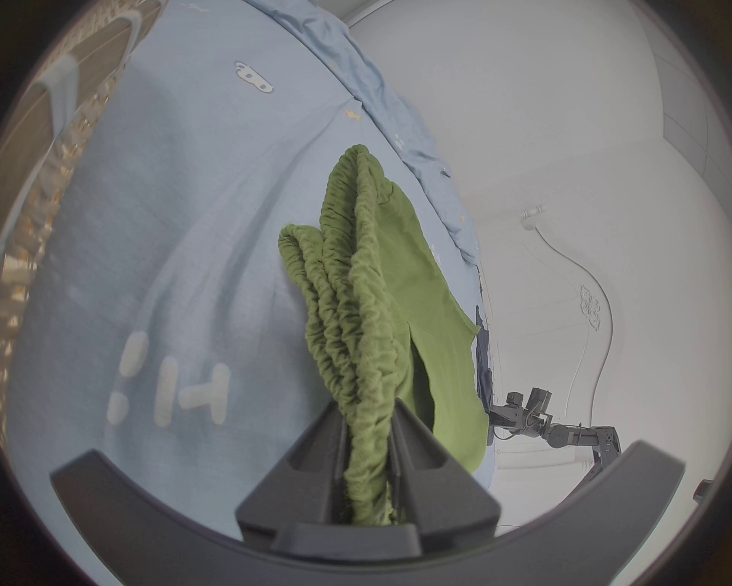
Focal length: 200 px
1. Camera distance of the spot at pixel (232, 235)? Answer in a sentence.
The spot at pixel (232, 235) has a depth from the camera of 0.087 metres.
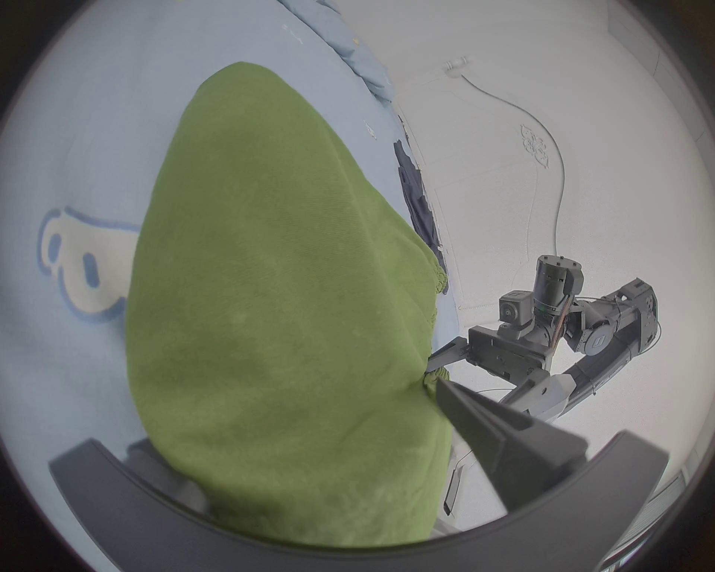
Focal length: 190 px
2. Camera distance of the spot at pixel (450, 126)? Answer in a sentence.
The spot at pixel (450, 126) has a depth from the camera of 0.697 metres.
